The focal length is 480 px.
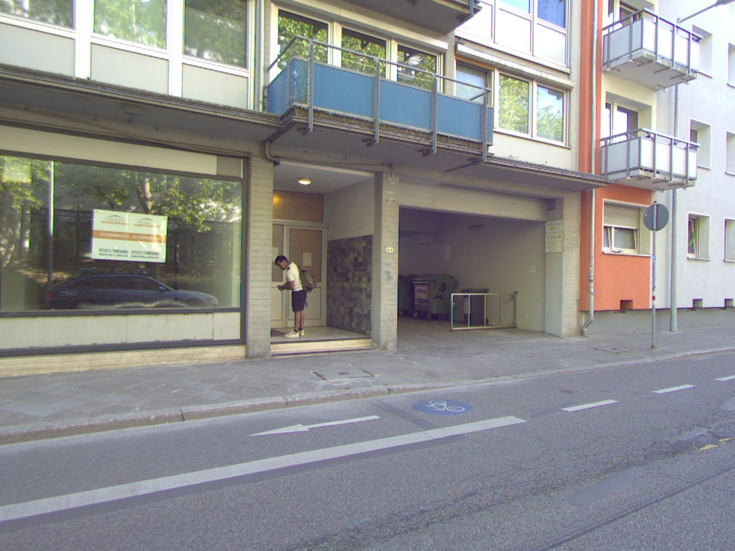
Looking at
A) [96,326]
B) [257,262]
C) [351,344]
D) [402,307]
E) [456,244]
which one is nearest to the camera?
[96,326]

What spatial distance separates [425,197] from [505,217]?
165 inches

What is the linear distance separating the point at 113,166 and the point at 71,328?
2.38 metres

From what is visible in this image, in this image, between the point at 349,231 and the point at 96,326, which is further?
the point at 349,231

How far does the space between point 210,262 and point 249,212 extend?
8.03ft

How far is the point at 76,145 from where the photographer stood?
707 cm

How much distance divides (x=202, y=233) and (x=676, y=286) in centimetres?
1345

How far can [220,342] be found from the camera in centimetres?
815

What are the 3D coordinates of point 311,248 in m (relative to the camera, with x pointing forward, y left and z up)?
(11.55, 1.33, 0.62)

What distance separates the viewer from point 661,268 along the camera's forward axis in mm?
13842

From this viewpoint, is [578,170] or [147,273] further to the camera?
[147,273]

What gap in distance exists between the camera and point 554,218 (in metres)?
12.1

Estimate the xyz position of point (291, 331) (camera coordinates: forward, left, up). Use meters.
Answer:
(9.39, 1.46, -1.03)

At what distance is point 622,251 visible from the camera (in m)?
12.9

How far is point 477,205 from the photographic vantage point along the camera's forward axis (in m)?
11.4

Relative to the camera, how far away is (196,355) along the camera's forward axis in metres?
7.89

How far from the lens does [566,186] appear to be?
1186cm

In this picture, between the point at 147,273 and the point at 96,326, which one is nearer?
the point at 96,326

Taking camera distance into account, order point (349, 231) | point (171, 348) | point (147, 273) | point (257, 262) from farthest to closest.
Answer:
point (147, 273) → point (349, 231) → point (257, 262) → point (171, 348)

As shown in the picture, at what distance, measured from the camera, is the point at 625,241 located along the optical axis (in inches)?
547

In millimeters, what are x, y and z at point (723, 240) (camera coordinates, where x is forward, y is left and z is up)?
(15919, -11927, 1143)

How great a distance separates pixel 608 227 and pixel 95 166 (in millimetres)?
12213

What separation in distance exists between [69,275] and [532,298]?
1706cm
